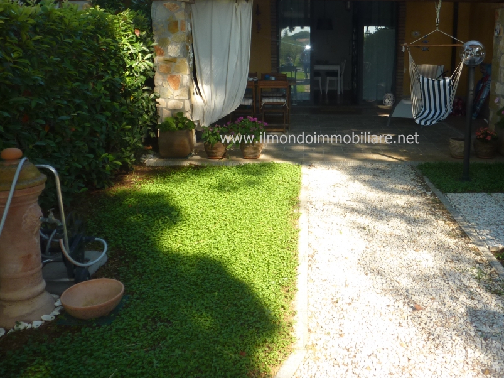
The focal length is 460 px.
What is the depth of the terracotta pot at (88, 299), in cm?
251.1
